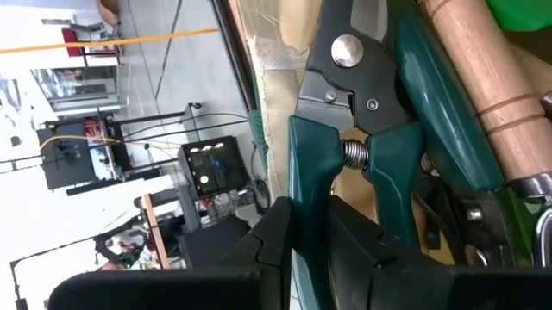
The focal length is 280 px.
Q1. Which one's further back, the spot at pixel (x=227, y=164) or the dark-green-handled pruning shears near (x=346, y=129)?
1) the spot at pixel (x=227, y=164)
2) the dark-green-handled pruning shears near (x=346, y=129)
A1. 1

Q2. What is the distance between the camera and the wooden tool handle near (x=483, y=77)?
1) 0.036 m
2) 0.056 m
3) 0.088 m
A2. 3

Q3. Depth to the spot at pixel (x=535, y=190), please.
1) 0.037 m
2) 0.080 m
A3. 2

